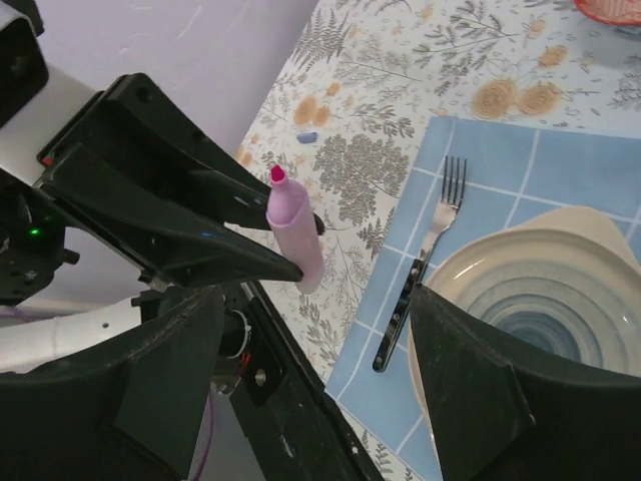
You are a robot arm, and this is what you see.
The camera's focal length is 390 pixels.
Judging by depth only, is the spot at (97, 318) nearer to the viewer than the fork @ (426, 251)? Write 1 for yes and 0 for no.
0
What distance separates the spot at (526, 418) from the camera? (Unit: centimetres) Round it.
7
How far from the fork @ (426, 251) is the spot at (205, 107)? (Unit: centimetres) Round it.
46
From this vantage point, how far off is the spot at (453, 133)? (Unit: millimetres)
374
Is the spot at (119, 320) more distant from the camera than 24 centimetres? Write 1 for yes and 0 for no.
1
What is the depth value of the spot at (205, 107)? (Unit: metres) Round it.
0.65
